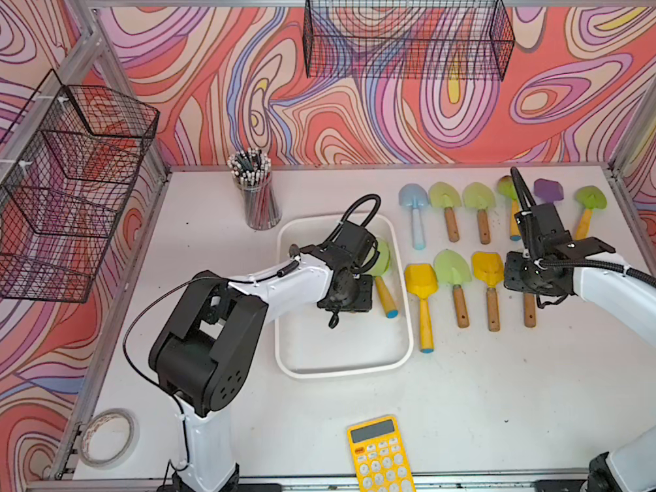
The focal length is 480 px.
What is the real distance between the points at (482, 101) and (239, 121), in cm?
58.3
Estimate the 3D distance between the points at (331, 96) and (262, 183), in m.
0.27
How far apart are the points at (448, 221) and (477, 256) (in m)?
0.10
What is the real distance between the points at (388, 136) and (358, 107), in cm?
11.3
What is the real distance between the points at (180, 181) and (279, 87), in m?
0.38
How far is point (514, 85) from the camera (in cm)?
110.0
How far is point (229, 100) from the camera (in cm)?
111.7
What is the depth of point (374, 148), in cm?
122.5
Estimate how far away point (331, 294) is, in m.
0.72
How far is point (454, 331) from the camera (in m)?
0.94
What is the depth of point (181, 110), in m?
1.13
